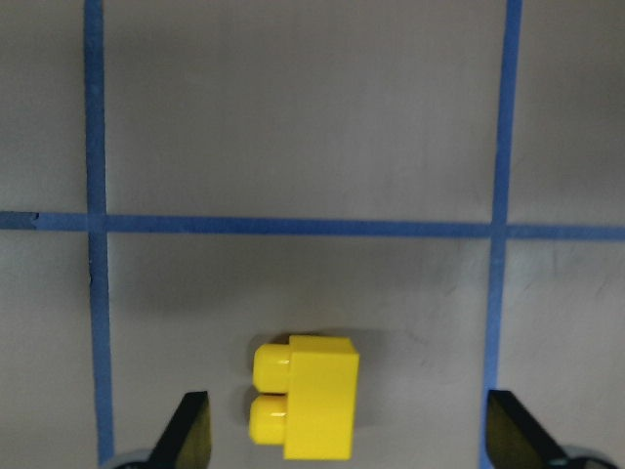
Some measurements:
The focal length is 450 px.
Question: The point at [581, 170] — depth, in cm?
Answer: 26.5 centimeters

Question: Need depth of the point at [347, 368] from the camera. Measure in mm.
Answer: 240 millimeters

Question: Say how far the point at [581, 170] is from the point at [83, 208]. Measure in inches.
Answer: 11.2 inches

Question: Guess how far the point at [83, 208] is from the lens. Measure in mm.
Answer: 246 millimeters

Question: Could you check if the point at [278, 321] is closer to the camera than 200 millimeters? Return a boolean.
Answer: false

